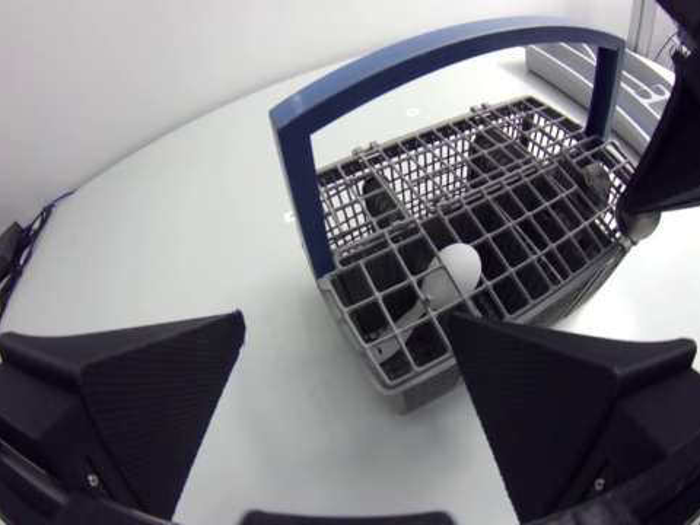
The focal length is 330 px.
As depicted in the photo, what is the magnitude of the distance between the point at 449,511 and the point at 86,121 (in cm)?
80.6

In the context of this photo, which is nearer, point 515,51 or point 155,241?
point 155,241

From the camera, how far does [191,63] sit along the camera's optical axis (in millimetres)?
484

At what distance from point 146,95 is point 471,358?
2.234 feet

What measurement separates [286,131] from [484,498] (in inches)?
10.06

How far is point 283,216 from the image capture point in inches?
14.32

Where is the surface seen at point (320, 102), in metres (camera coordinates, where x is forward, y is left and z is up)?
(0.096, 0.009, 0.050)

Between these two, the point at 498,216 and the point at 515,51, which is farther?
the point at 515,51

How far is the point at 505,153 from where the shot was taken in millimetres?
197

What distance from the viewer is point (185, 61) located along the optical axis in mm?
477

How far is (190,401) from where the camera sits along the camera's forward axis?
7.5cm

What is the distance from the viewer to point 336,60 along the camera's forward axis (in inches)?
23.13

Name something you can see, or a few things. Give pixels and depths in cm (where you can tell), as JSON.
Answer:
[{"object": "spoon", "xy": [457, 266]}, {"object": "blue handle", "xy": [298, 190], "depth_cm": 11.8}]

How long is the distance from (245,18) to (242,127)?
21.9 cm

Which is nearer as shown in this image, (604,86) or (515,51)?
(604,86)

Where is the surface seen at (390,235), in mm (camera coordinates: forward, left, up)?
(174, -21, 14)

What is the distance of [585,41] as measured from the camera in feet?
0.34

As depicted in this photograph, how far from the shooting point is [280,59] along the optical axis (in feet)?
1.80
